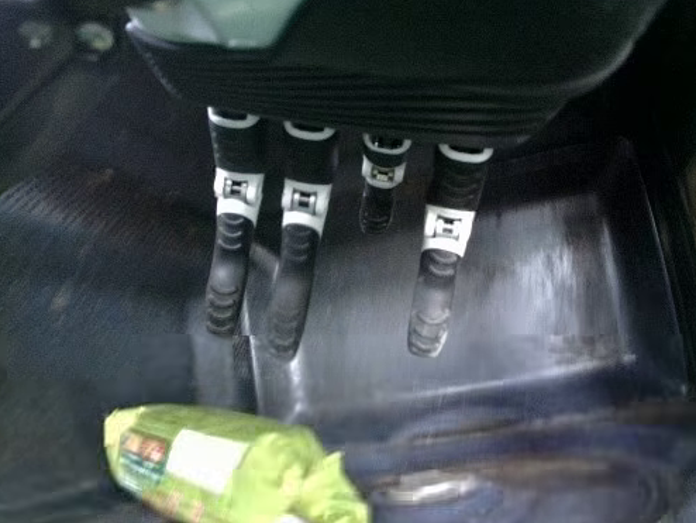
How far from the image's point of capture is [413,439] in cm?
34.1

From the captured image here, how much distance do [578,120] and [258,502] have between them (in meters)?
0.29

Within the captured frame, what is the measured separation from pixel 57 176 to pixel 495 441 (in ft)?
0.95

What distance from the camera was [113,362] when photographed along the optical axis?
0.891 feet

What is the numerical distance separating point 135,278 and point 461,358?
0.22 meters

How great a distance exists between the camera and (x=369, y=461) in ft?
1.03

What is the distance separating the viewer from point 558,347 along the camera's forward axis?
13.39 inches

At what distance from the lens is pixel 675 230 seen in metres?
0.27

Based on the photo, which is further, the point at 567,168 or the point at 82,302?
the point at 567,168

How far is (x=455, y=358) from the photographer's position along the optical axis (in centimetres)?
36.2

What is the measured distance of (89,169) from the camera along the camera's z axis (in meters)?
0.26

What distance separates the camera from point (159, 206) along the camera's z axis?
0.31 meters

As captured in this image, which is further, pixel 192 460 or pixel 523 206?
pixel 523 206

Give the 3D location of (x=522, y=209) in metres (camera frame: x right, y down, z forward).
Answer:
(0.123, -0.037, 0.360)

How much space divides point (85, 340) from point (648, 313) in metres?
0.34

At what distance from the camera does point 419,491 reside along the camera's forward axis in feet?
0.65

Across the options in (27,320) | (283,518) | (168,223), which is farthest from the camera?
(168,223)

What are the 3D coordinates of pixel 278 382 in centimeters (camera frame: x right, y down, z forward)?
(-5.4, 9.3, 39.5)

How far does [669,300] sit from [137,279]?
0.33 metres

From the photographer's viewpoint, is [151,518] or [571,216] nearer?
[151,518]

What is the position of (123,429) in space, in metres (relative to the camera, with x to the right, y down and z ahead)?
(-0.111, 0.082, 0.239)

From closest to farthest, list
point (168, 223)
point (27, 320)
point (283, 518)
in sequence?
point (283, 518) → point (27, 320) → point (168, 223)

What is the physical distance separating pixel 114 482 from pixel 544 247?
0.998 feet
